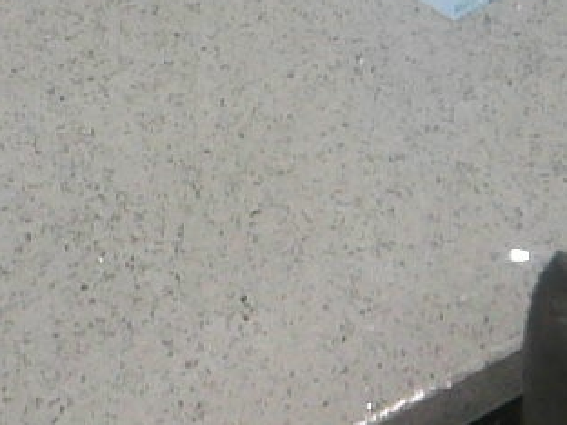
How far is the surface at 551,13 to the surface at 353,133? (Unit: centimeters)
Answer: roughly 12.4 cm
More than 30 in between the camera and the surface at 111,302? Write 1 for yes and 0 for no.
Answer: 0
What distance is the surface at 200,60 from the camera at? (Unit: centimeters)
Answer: roughly 41.7 cm
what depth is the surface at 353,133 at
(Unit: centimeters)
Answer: roughly 38.3 cm
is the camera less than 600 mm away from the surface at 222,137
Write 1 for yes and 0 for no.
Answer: 1
